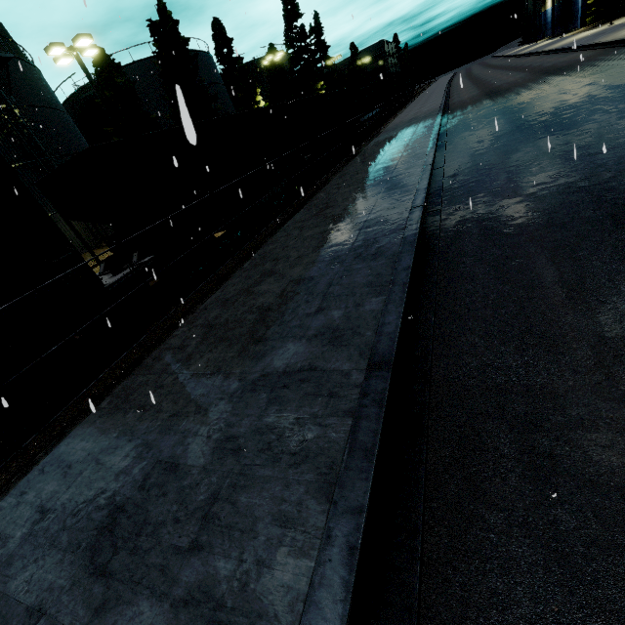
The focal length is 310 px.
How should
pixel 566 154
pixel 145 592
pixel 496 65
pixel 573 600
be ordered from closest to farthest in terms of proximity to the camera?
pixel 573 600, pixel 145 592, pixel 566 154, pixel 496 65

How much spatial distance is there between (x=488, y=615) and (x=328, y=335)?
135 inches

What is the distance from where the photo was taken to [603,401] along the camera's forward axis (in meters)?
2.90

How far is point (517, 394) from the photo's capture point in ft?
10.7

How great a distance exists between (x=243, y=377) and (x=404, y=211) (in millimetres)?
6321

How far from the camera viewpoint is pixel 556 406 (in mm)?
3020

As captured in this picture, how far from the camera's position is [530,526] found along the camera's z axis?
2.36 metres

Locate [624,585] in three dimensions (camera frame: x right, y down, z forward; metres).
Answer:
(1.96, 1.71, 1.96)

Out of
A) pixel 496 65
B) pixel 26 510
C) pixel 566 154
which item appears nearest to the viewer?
pixel 26 510

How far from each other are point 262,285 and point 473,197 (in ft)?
19.6

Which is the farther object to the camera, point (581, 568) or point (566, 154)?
point (566, 154)

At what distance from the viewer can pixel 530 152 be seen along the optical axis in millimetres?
9523

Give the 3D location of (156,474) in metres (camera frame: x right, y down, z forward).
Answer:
(-1.91, 1.98, 3.83)

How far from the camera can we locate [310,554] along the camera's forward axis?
8.21 ft

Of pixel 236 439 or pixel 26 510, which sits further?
pixel 26 510

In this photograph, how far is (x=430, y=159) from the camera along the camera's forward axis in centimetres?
1238

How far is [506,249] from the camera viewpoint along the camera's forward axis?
221 inches

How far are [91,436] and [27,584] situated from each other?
209 centimetres

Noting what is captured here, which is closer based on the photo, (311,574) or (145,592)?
(311,574)

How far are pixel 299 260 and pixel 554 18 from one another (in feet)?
321

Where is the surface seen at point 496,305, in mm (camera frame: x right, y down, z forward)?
(2651, -105, 4500)

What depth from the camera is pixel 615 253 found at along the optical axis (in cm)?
449

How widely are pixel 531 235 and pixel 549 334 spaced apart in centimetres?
279
